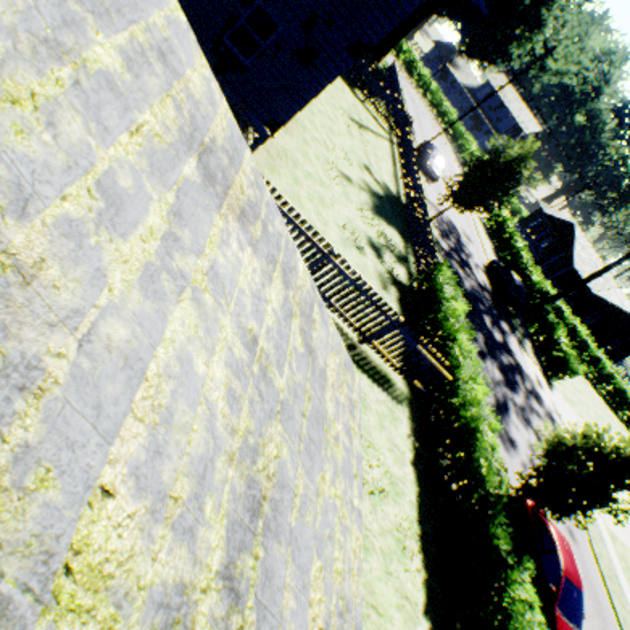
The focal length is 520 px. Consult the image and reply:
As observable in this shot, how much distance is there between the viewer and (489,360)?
2742cm

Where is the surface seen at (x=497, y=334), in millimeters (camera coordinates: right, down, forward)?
(10907, 1060, 31765)

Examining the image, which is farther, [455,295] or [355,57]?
[455,295]

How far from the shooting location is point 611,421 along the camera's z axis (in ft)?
163

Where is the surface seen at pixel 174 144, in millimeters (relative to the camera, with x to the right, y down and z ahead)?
(-789, -962, 2802)

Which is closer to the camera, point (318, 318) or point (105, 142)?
point (105, 142)

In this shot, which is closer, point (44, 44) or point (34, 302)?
point (34, 302)

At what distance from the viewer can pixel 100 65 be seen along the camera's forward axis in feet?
7.52

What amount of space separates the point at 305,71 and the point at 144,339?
15.0 m

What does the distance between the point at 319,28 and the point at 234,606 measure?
15.3 m

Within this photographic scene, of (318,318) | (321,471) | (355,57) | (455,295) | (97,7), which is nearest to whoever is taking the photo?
(97,7)

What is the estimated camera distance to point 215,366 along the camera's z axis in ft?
8.65

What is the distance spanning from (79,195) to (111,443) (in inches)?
37.4

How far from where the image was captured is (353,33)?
47.1 ft

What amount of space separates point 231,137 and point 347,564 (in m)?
3.14

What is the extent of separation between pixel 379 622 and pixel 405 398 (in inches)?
289

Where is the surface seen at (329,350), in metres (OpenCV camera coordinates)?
(0.12, 0.30, 4.65)

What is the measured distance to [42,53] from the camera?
193cm

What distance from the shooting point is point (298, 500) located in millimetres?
3223

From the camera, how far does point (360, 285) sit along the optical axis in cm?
1515

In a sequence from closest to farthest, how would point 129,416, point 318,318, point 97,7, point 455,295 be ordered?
1. point 129,416
2. point 97,7
3. point 318,318
4. point 455,295

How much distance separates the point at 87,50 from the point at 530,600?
1447 centimetres

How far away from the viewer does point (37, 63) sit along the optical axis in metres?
1.89
